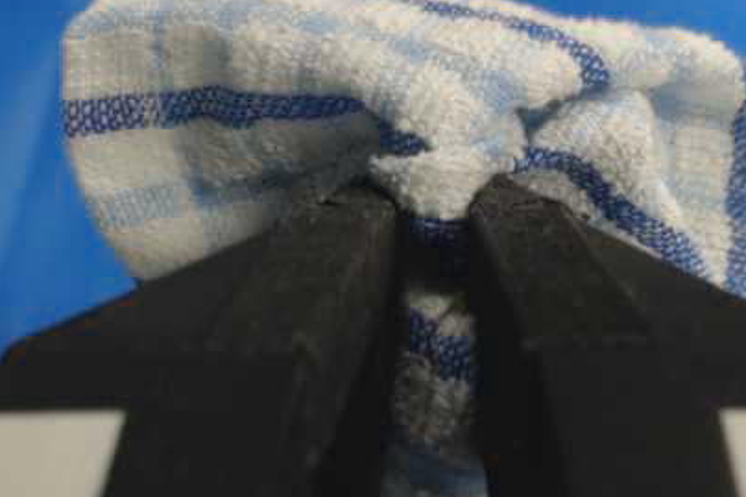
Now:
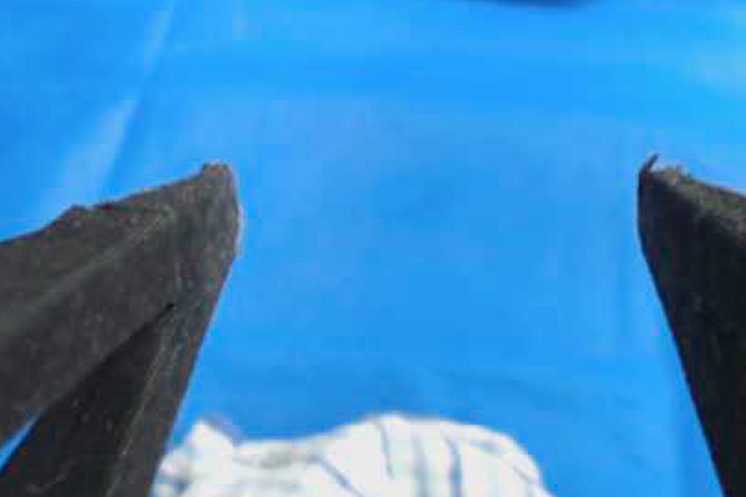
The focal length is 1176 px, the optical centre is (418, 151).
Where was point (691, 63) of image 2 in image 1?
out of view
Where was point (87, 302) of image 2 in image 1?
on the gripper
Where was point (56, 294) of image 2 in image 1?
on the gripper
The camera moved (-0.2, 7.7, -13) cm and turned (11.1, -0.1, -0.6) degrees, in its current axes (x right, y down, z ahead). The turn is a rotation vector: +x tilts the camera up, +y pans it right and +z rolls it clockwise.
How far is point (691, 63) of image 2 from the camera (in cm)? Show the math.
Match in image 1: out of view, so can't triangulate
Depth by eye ≈ 68.4 cm
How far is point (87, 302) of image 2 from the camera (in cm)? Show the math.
Match in image 1: it moves with the camera, so can't triangulate
Depth by eye ≈ 11.4 cm
